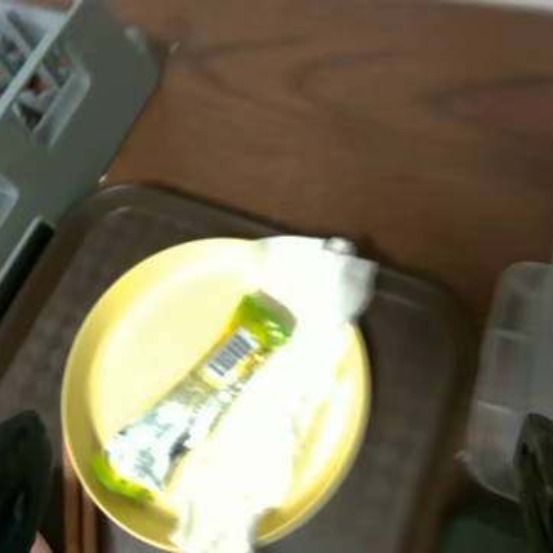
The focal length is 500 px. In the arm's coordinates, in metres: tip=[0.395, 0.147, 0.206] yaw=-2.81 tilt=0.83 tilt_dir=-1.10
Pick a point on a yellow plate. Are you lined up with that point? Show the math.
Yellow plate: pixel (152, 327)
Where the gripper would land if lowered vertically: (331, 471)
Error right in the image ≈ -0.116 m
Error up in the image ≈ 0.089 m
Image right, in the arm's axes = (cos(yaw), sin(yaw)) = (cos(-2.81), sin(-2.81)) = (-0.946, -0.326)
Image up, in the arm's axes = (-sin(yaw), cos(yaw)) = (0.326, -0.946)
Move = error right * image right + error up * image up = -0.116 * (-0.946, -0.326) + 0.089 * (0.326, -0.946) = (0.139, -0.046) m
Target = tip + move = (0.395, 0.147) + (0.139, -0.046) = (0.534, 0.101) m
Length of the move = sqrt(0.139^2 + (-0.046)^2) = 0.146 m
Lined up (within 0.02 m)? 0.146 >= 0.02, so no
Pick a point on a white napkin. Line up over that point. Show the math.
White napkin: pixel (235, 476)
Where the gripper would land if lowered vertically: (331, 471)
Error right in the image ≈ -0.054 m
Error up in the image ≈ -0.004 m
Image right, in the arm's axes = (cos(yaw), sin(yaw)) = (cos(-2.81), sin(-2.81)) = (-0.946, -0.326)
Image up, in the arm's axes = (-sin(yaw), cos(yaw)) = (0.326, -0.946)
Move = error right * image right + error up * image up = -0.054 * (-0.946, -0.326) + (-0.004) * (0.326, -0.946) = (0.050, 0.021) m
Target = tip + move = (0.395, 0.147) + (0.050, 0.021) = (0.445, 0.168) m
Length of the move = sqrt(0.050^2 + 0.021^2) = 0.054 m
Lined up before moving (within 0.02 m)? 0.054 >= 0.02, so no
